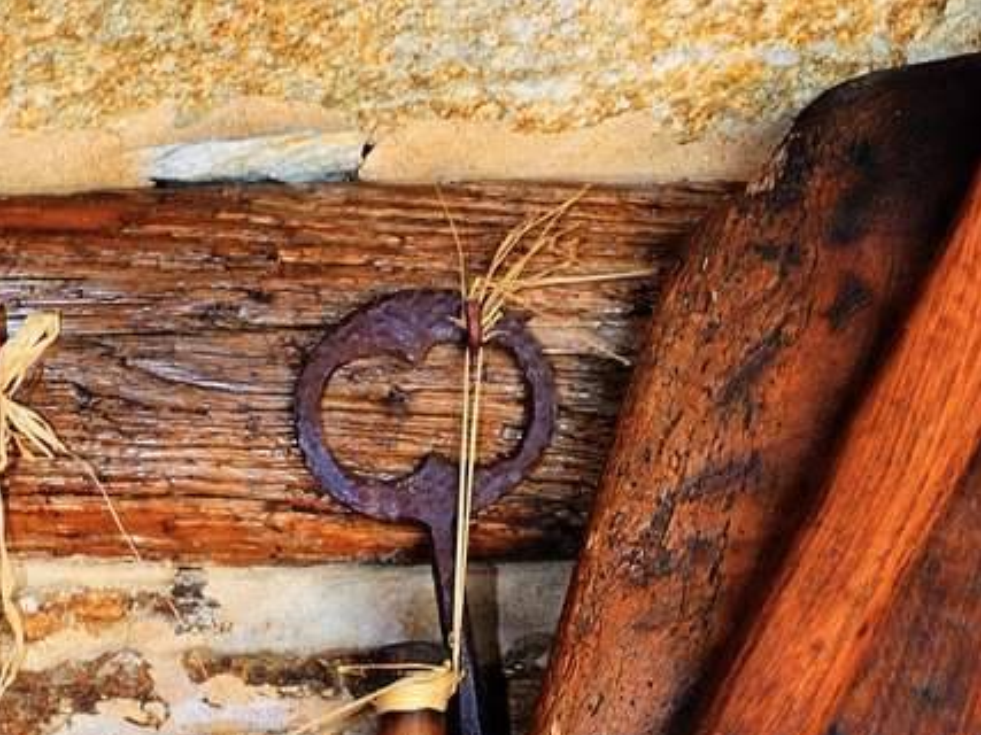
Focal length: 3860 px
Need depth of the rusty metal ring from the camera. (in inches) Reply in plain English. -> The range from the camera to the rusty metal ring is 40.3 in.
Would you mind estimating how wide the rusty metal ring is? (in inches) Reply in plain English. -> The real-world width of the rusty metal ring is close to 2.8 in.
